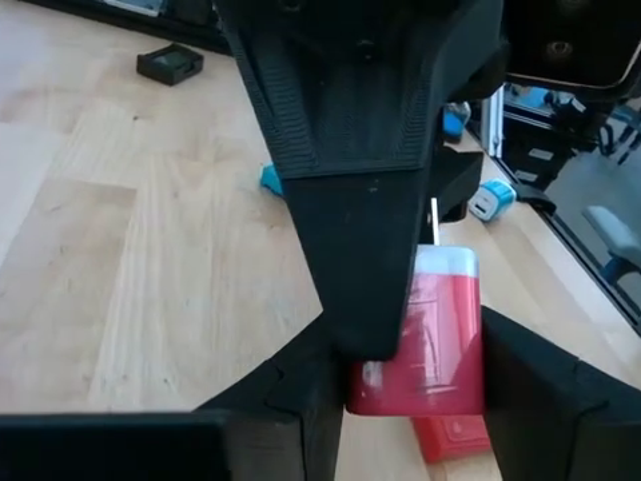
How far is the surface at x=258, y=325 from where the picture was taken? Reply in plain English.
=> Seen from the camera, the surface at x=258, y=325 lies at a depth of 22.9 cm.
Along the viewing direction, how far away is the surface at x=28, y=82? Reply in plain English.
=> From the lens, the surface at x=28, y=82 is about 34.2 cm away.
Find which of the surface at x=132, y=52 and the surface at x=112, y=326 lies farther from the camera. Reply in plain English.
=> Comparing the surface at x=112, y=326 and the surface at x=132, y=52, the more distant object is the surface at x=132, y=52.
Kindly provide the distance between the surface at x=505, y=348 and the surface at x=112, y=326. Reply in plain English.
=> The 3D distance between the surface at x=505, y=348 and the surface at x=112, y=326 comes to 18.2 cm.
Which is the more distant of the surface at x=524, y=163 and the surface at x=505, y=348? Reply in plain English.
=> Of the surface at x=524, y=163 and the surface at x=505, y=348, the more remote from the camera is the surface at x=524, y=163.
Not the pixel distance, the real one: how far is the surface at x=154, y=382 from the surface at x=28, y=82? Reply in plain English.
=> distance from the surface at x=154, y=382 to the surface at x=28, y=82 is roughly 27.5 cm
